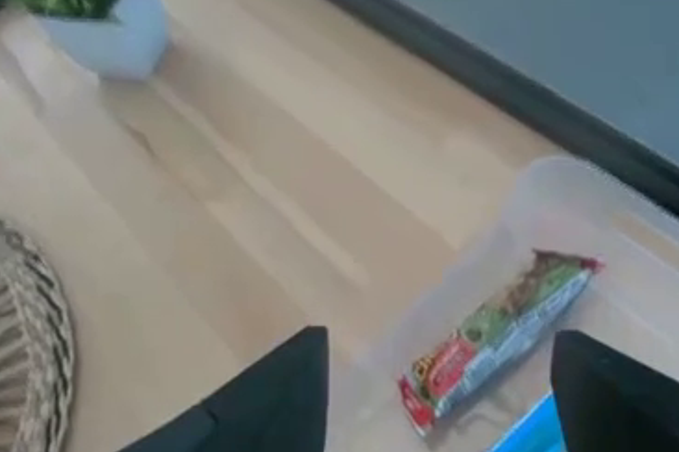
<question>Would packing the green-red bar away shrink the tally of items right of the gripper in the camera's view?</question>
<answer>Yes.</answer>
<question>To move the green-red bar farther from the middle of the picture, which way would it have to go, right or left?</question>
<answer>Right.</answer>
